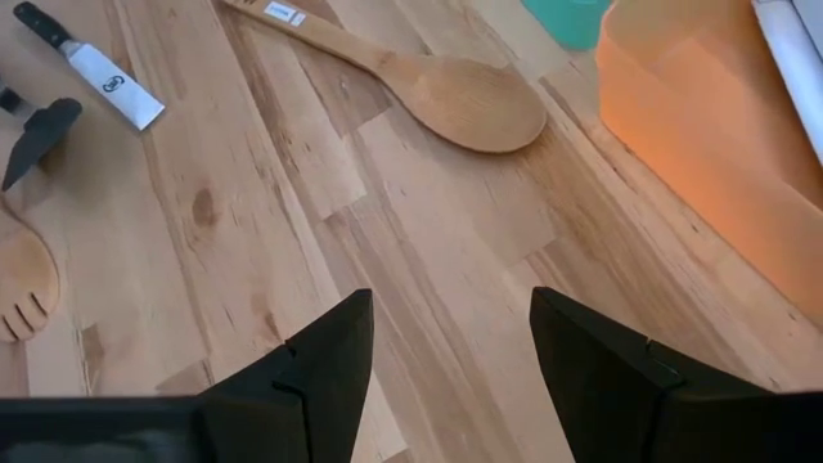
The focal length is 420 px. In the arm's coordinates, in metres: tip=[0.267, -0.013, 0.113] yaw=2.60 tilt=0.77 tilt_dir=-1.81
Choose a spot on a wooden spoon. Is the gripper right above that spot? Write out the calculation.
Wooden spoon: at (30, 283)
Spot straight below the gripper: (504, 349)
Error right in the image ≈ -0.330 m
Error up in the image ≈ 0.049 m
Image right, in the arm's axes = (cos(yaw), sin(yaw)) = (cos(2.60), sin(2.60)) = (-0.857, 0.516)
Image up, in the arm's axes = (-sin(yaw), cos(yaw)) = (-0.516, -0.857)
Move = error right × image right + error up × image up = -0.330 × (-0.857, 0.516) + 0.049 × (-0.516, -0.857) = (0.258, -0.212) m
Goal = tip + move = (0.267, -0.013) + (0.258, -0.212) = (0.525, -0.225) m
Length of the move = √(0.258² + (-0.212)²) = 0.334 m
Lined up (within 0.02 m)? 0.334 ≥ 0.02, so no
